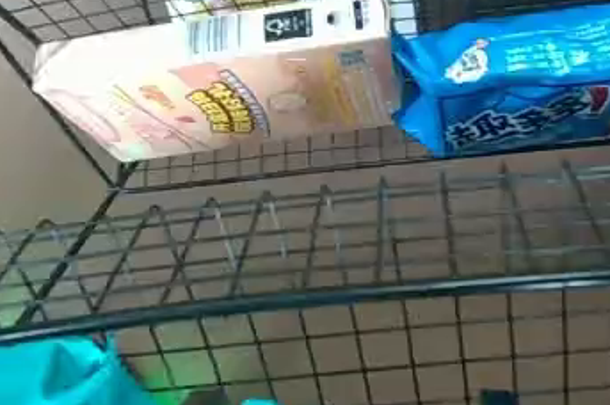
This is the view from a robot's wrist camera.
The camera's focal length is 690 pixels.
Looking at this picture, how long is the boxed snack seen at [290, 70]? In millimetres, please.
153 millimetres.
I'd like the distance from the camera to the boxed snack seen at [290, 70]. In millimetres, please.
It's 298 millimetres away.
